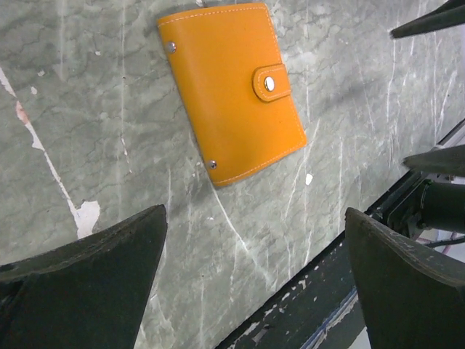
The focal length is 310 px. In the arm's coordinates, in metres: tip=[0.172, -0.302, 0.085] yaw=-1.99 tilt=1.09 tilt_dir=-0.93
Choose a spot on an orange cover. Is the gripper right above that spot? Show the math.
Orange cover: at (219, 39)
Spot straight below the gripper: (182, 202)
Error right in the picture: about 0.009 m
Error up in the picture: about 0.099 m
Picture right, in the arm's axes = (cos(yaw), sin(yaw)) = (cos(-1.99), sin(-1.99)) = (-0.407, -0.913)
Picture up, in the arm's axes = (-sin(yaw), cos(yaw)) = (0.913, -0.407)
Move = error right * picture right + error up * picture up = 0.009 * (-0.407, -0.913) + 0.099 * (0.913, -0.407) = (0.087, -0.049) m
New position = tip + move = (0.172, -0.302) + (0.087, -0.049) = (0.259, -0.351) m
Distance to move = sqrt(0.087^2 + (-0.049)^2) = 0.100 m
Lined up (within 0.02 m)? 0.100 >= 0.02, so no
